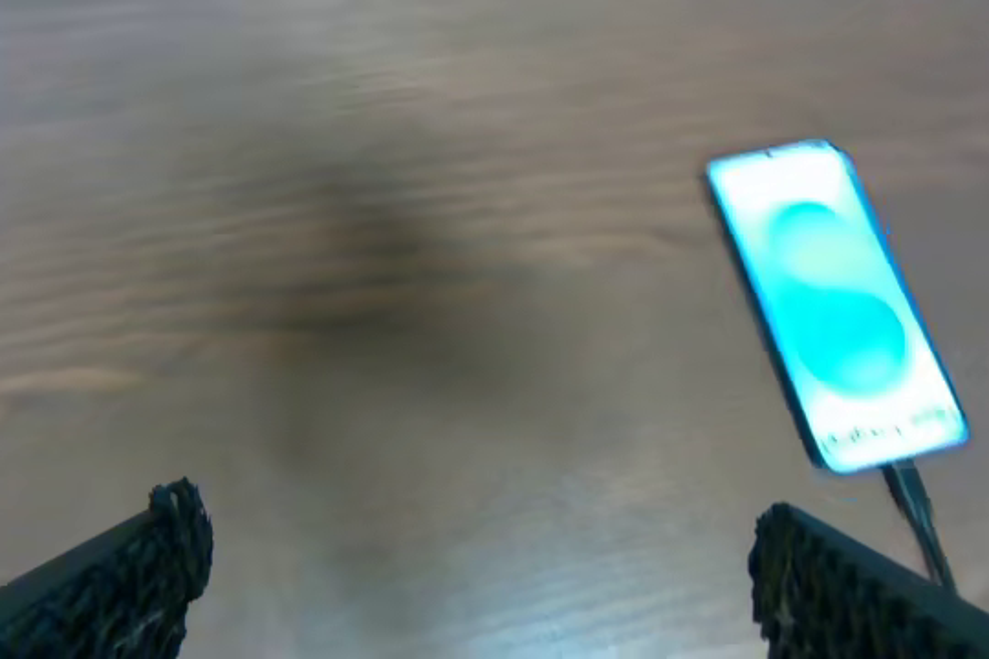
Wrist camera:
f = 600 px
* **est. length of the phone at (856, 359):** 6 inches.
